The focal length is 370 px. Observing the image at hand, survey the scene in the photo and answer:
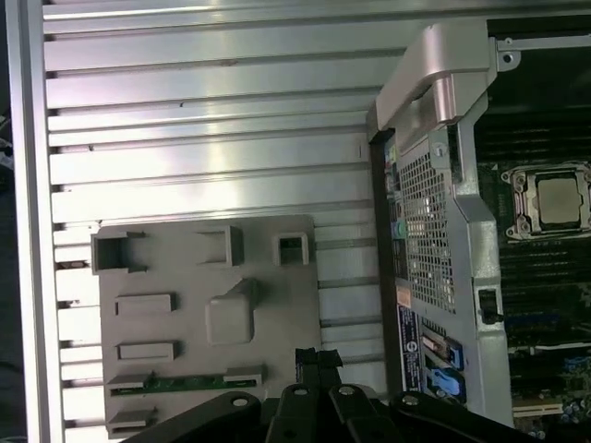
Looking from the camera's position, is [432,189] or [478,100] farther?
[432,189]

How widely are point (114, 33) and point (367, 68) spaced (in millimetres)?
269

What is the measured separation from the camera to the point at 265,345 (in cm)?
36.3

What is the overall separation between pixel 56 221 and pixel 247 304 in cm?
26.2

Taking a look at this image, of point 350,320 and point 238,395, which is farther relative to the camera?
point 350,320

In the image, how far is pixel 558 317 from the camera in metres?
0.35

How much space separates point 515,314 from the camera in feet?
1.17

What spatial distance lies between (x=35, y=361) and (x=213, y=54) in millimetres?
361

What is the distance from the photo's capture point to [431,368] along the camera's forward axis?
0.33 m

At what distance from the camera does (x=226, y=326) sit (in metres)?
0.23

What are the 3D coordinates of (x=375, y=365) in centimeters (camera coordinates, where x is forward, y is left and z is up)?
(37.2, -8.2, -14.3)

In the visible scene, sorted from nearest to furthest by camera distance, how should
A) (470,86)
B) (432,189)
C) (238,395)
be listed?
1. (238,395)
2. (470,86)
3. (432,189)

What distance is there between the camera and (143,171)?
0.37 m

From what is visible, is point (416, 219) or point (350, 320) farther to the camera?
point (350, 320)

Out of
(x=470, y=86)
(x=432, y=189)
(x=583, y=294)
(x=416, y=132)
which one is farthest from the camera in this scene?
(x=583, y=294)

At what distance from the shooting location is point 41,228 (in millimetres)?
369

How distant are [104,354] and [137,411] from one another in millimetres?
64

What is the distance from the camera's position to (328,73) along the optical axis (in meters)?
0.38

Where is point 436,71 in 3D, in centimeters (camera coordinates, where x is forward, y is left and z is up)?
(21.5, -8.3, 9.2)

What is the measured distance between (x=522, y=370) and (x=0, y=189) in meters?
1.47

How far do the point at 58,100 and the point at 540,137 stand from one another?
0.49m

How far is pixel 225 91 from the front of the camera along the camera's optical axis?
379mm

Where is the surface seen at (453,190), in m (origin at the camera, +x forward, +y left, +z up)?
(0.224, -0.098, 0.022)
